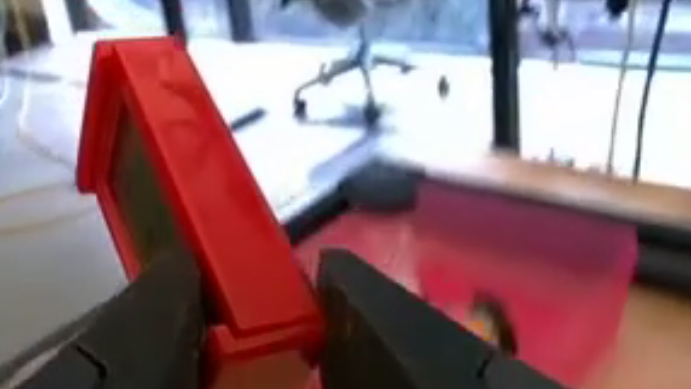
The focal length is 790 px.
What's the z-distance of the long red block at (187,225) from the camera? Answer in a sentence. The long red block at (187,225) has a depth from the camera of 10.2 centimeters.
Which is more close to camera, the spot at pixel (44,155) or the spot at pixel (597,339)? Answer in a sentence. Of the spot at pixel (44,155) and the spot at pixel (597,339), the lower depth value goes to the spot at pixel (597,339).
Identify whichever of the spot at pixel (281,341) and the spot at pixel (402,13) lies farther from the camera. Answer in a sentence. Given the spot at pixel (281,341) and the spot at pixel (402,13), the farther one from the lens is the spot at pixel (402,13).
